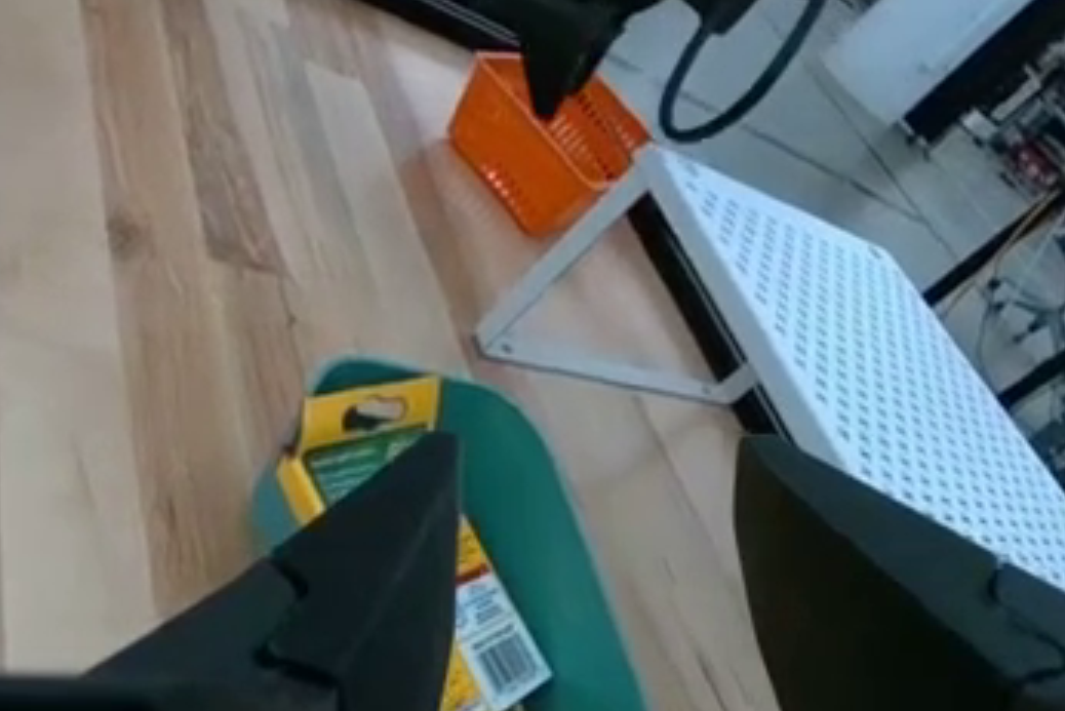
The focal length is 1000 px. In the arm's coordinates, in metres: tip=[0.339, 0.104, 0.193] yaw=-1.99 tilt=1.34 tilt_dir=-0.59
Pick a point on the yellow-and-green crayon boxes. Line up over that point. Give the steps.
Yellow-and-green crayon boxes: pixel (494, 641)
Going straight down, the gripper lands: below the picture
Offset right in the picture ≈ 0.107 m
Offset up in the picture ≈ 0.121 m
Picture right, in the arm's axes = (cos(yaw), sin(yaw)) = (cos(-1.99), sin(-1.99)) = (-0.407, -0.913)
Picture up, in the arm's axes = (-sin(yaw), cos(yaw)) = (0.913, -0.407)
Move = offset right × picture right + offset up × picture up = 0.107 × (-0.407, -0.913) + 0.121 × (0.913, -0.407) = (0.067, -0.147) m
Goal = tip + move = (0.339, 0.104) + (0.067, -0.147) = (0.406, -0.043) m
Distance to move = √(0.067² + (-0.147)²) = 0.162 m
Lined up to begin with (within 0.02 m)? 0.162 ≥ 0.02, so no
